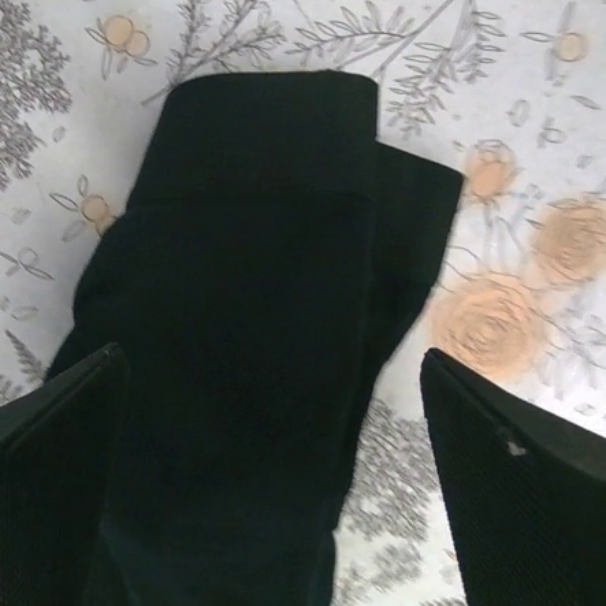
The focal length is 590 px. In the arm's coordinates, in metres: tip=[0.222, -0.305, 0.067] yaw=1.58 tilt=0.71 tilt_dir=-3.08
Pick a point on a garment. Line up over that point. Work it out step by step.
Garment: at (246, 271)
Spot straight below the gripper: (280, 338)
Offset right in the picture ≈ -0.010 m
Offset up in the picture ≈ 0.018 m
Picture right, in the arm's axes = (cos(yaw), sin(yaw)) = (cos(1.58), sin(1.58)) = (-0.009, 1.000)
Picture up, in the arm's axes = (-sin(yaw), cos(yaw)) = (-1.000, -0.009)
Move = offset right × picture right + offset up × picture up = -0.010 × (-0.009, 1.000) + 0.018 × (-1.000, -0.009) = (-0.018, -0.010) m
New position = tip + move = (0.222, -0.305) + (-0.018, -0.010) = (0.204, -0.315) m
Length of the move = √((-0.018)² + (-0.010)²) = 0.021 m
Lined up already (within 0.02 m)? 0.021 ≥ 0.02, so no
